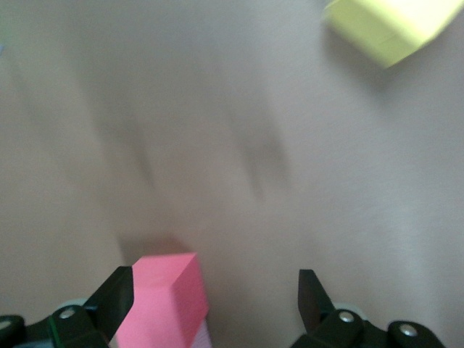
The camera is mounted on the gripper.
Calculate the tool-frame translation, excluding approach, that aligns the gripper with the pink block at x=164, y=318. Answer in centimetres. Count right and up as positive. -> -4.1, -4.6
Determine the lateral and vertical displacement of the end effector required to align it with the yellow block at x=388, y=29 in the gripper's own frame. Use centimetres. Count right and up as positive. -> 10.4, 15.1
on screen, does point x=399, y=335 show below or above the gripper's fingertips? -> below
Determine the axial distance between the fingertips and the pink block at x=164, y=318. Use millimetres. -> 38
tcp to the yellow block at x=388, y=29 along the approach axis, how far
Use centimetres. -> 1.8
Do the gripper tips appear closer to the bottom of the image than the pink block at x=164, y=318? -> no
